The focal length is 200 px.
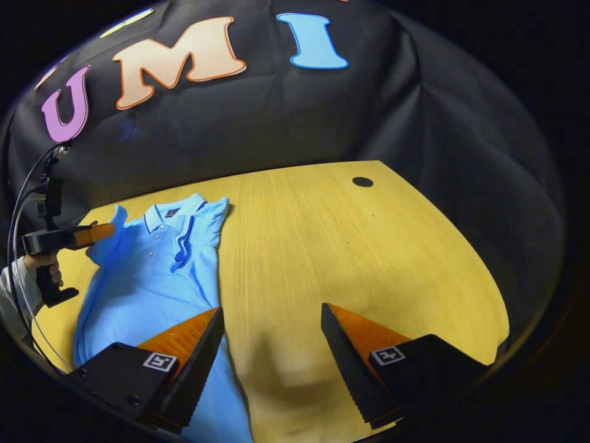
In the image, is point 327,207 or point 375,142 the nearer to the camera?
point 327,207

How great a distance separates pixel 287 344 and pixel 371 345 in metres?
0.14

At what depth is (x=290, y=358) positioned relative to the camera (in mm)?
169

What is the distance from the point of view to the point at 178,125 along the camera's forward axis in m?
0.39

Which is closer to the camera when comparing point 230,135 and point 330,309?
point 330,309

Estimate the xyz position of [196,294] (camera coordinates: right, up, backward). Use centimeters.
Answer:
(-13.6, -11.6, -23.3)

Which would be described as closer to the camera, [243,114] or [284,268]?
[284,268]

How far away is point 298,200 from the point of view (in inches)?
16.28

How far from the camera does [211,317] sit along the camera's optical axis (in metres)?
0.12

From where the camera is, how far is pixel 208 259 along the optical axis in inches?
11.02

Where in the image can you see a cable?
[21, 203]

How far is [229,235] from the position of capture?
33.7 centimetres

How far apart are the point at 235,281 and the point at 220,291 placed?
0.089 ft

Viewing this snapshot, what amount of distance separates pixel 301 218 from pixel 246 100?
0.36 metres

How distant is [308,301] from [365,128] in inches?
22.47

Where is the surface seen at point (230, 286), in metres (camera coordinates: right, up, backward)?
(-0.088, -0.103, -0.251)

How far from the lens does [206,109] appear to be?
0.38 meters

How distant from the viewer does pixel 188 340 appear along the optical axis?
0.267ft
